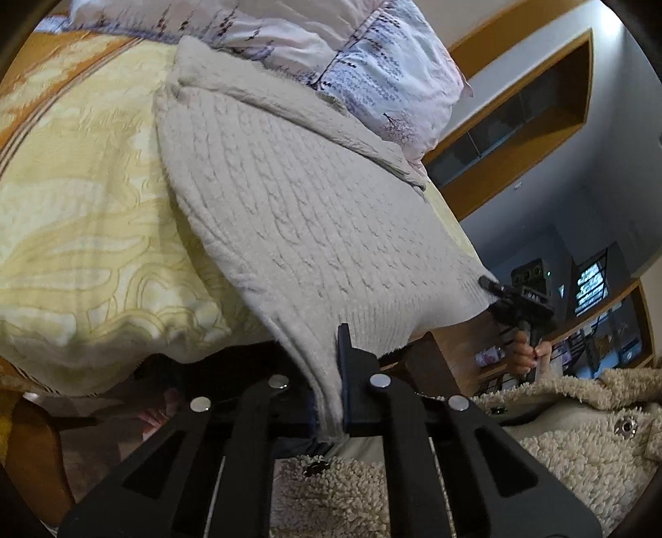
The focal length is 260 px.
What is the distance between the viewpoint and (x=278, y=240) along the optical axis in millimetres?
148

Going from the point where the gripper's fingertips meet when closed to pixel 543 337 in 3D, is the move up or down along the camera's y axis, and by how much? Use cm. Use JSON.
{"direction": "down", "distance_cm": 7.5}

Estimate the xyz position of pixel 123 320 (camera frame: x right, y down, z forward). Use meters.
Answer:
(-0.081, 0.020, 0.074)

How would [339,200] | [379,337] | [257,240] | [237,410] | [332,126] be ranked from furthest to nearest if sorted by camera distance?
[332,126] → [339,200] → [379,337] → [257,240] → [237,410]

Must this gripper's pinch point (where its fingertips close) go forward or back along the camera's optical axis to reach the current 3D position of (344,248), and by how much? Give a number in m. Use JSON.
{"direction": "forward", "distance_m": 0.057}

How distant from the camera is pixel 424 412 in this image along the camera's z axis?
0.208 ft

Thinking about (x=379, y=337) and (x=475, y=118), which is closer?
(x=379, y=337)

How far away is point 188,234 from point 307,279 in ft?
0.233

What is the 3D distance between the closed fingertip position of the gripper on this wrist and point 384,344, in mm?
75

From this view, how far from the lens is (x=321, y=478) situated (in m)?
0.160

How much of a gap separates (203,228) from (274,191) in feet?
0.250

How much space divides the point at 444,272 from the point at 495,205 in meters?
1.938

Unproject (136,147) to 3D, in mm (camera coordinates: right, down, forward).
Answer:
(-122, -77, 111)

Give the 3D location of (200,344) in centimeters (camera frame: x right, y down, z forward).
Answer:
(-5.9, 3.3, 10.1)

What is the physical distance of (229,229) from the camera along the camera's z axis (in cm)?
12.0

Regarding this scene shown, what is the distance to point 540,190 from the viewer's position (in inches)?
69.09

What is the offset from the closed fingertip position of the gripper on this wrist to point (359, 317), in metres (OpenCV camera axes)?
(0.020, -0.004, 0.035)

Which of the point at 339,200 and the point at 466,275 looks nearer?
the point at 339,200

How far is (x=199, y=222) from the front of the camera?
10.7 cm

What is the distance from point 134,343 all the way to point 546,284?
49.9 cm

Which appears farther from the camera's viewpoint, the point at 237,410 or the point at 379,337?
the point at 379,337

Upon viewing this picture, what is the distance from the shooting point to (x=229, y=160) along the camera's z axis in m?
0.153

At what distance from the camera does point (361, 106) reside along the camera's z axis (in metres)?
0.455

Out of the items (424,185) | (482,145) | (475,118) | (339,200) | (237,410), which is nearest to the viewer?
(237,410)

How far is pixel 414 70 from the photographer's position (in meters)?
0.437

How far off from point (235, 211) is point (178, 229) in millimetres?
35

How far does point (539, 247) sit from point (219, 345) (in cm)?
471.4
